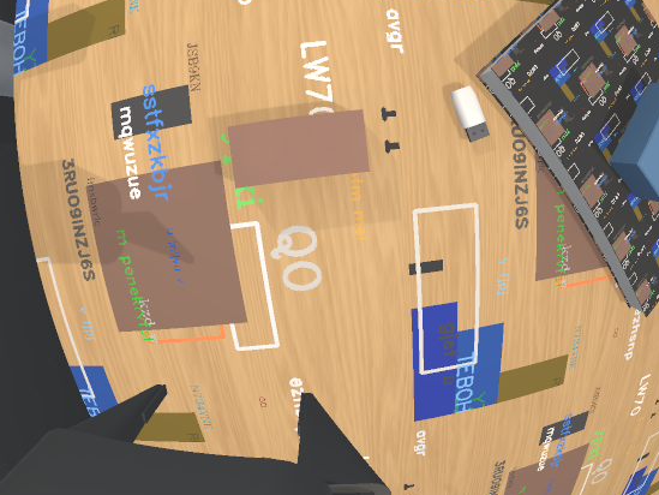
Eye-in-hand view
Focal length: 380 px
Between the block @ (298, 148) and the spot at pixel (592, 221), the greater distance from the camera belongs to the spot at pixel (592, 221).
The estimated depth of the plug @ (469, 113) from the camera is 21.0 centimeters.
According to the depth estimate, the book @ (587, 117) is 20.0 centimeters from the camera.
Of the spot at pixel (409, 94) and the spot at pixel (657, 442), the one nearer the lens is the spot at pixel (409, 94).
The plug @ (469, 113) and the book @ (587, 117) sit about 8.4 centimeters from each other.
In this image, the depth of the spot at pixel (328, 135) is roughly 19.7 centimeters.
